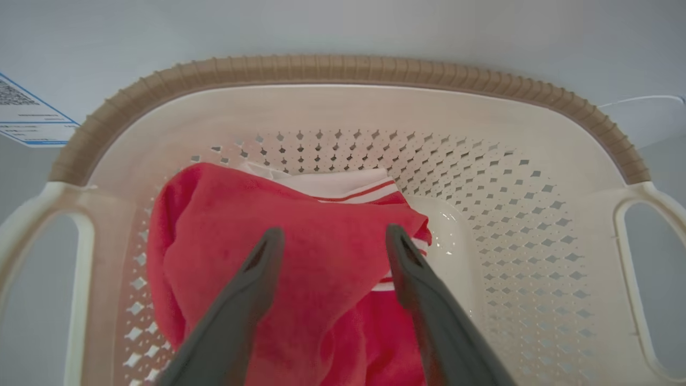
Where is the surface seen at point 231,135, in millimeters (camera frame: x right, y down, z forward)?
(-63, -29, 151)

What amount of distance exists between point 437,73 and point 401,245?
0.095m

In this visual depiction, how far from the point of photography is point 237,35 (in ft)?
0.344

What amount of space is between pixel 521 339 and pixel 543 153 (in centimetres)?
14.3

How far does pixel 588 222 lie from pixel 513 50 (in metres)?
0.115

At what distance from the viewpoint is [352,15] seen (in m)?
0.102

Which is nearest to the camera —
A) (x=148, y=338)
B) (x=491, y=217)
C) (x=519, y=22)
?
(x=519, y=22)

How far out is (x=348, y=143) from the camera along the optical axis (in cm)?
17.5

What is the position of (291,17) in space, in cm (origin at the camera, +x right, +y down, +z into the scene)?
(-1.9, -6.5, 10.0)

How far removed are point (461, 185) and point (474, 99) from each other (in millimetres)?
95

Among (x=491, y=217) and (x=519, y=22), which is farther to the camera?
(x=491, y=217)

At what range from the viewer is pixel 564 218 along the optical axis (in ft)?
0.552

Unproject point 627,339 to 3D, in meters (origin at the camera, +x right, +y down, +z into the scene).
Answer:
(0.156, 0.083, 0.132)

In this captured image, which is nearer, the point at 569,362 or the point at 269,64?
the point at 269,64

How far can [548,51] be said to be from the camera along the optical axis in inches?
5.08

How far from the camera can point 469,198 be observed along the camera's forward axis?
0.229 meters

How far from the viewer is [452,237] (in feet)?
0.840

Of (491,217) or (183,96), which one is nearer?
(183,96)

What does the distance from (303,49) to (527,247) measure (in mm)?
206

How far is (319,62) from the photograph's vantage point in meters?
0.120

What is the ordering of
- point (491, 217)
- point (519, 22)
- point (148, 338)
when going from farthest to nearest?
point (491, 217) → point (148, 338) → point (519, 22)

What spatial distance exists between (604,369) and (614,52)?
178mm

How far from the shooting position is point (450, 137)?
0.577ft
